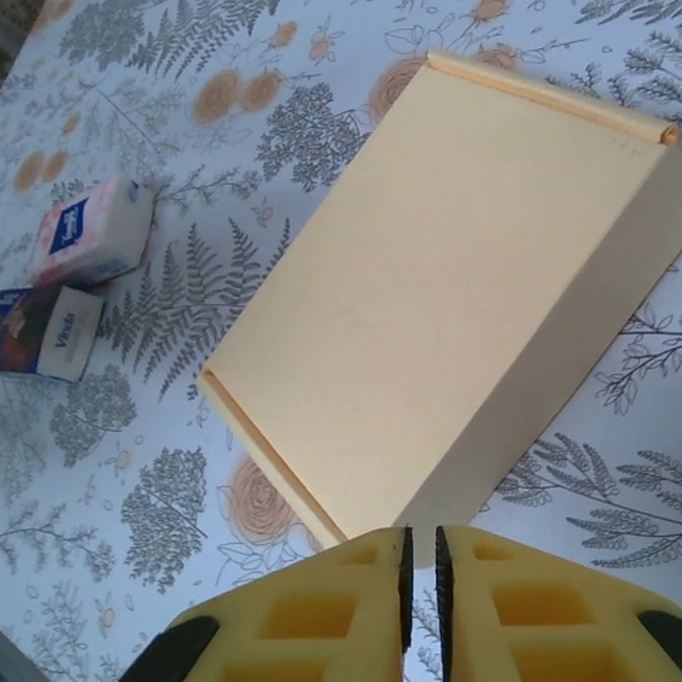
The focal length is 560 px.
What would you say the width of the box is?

150 mm.

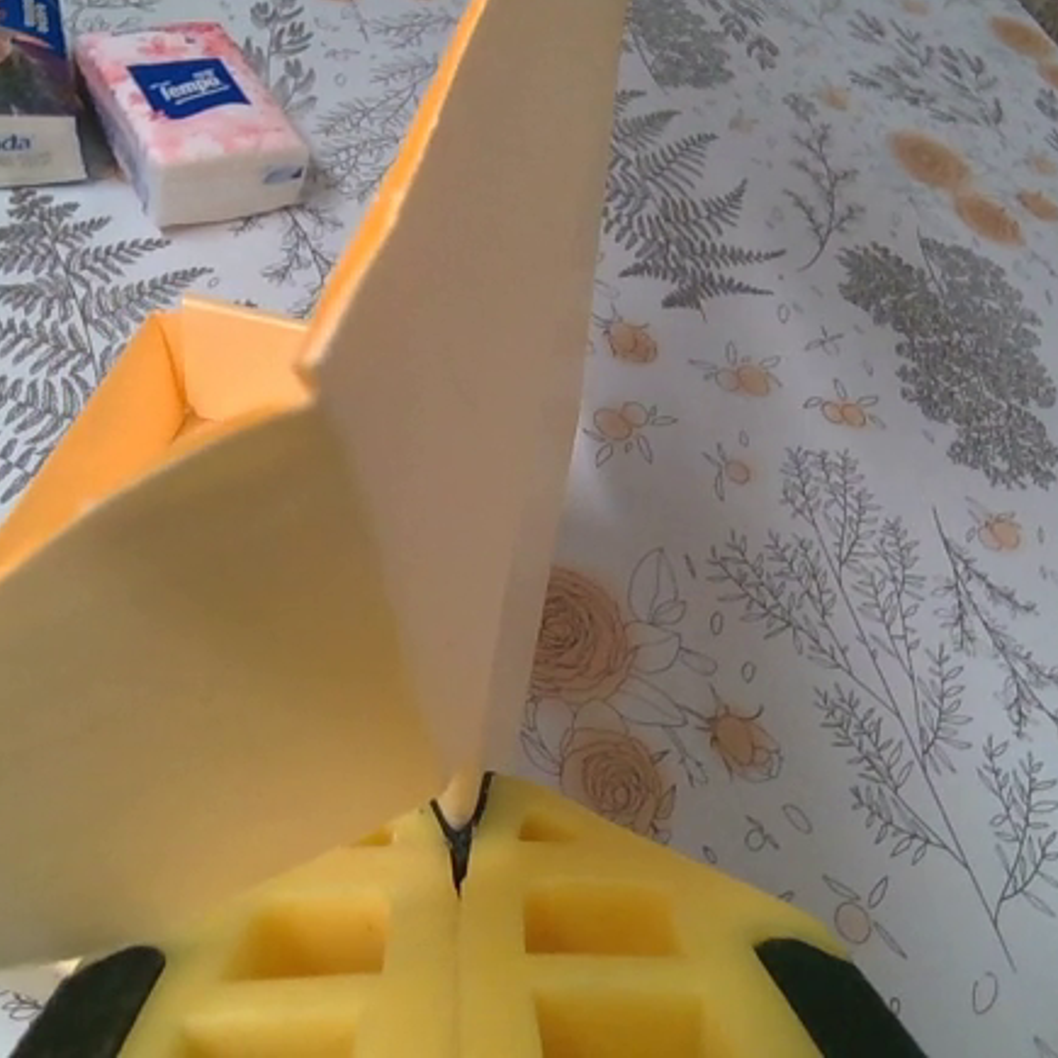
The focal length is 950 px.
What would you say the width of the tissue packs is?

54 mm.

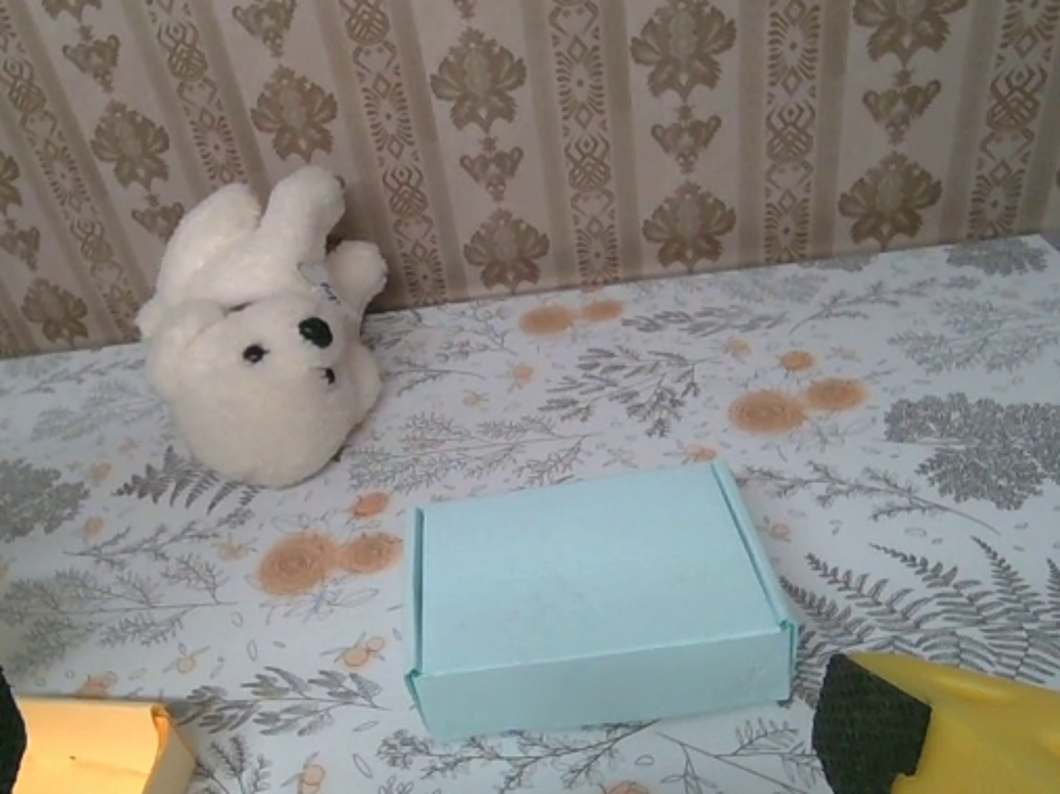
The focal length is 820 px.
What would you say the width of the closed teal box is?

151 mm.

